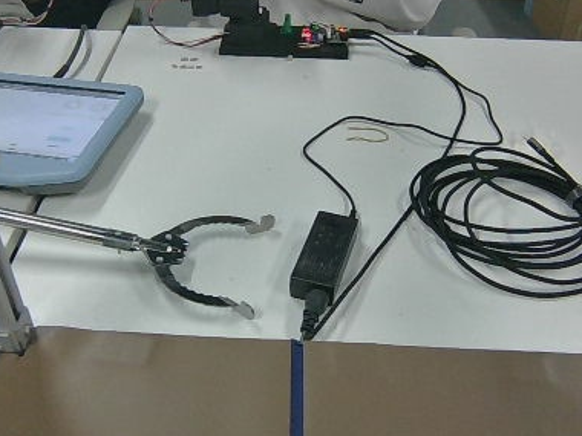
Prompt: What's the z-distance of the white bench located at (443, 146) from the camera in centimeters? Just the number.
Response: 90.9

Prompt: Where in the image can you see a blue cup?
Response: not in the image

